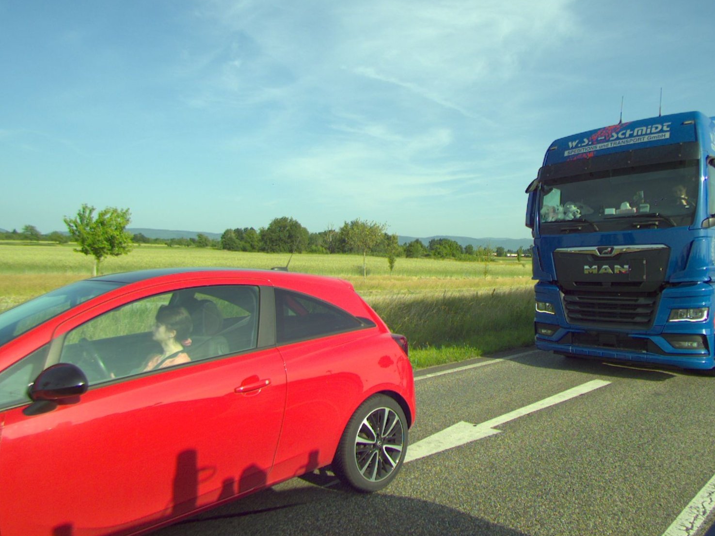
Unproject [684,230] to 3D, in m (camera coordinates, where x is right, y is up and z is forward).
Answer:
(4.27, 0.47, 6.28)

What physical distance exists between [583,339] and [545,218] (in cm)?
190

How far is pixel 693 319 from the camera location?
627 centimetres

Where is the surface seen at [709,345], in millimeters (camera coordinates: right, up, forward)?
(4574, -968, 6236)

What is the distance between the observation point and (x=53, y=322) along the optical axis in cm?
211

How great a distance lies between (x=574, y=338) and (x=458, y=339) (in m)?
3.46

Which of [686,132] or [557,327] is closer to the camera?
[686,132]

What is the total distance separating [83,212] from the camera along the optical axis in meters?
24.7

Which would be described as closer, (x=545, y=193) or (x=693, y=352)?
(x=693, y=352)

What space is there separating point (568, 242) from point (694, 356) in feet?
7.15

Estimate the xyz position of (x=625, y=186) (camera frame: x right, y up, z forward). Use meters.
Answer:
(4.45, 1.30, 7.98)

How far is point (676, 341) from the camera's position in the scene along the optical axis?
20.8 feet

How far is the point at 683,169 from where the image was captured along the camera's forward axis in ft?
21.2

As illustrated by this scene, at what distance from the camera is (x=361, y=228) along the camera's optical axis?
33.1 m

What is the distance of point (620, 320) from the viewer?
6.80 metres

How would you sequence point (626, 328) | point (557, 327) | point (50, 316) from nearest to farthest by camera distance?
point (50, 316) → point (626, 328) → point (557, 327)

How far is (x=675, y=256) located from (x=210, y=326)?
19.5ft

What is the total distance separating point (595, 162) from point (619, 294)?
196 cm

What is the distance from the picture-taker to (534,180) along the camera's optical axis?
25.0ft

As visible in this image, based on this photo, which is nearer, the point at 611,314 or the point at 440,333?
the point at 611,314

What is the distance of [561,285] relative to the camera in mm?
7987

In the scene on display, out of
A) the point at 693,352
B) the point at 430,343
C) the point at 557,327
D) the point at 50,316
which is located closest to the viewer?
the point at 50,316

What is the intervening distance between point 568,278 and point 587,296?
0.37 meters
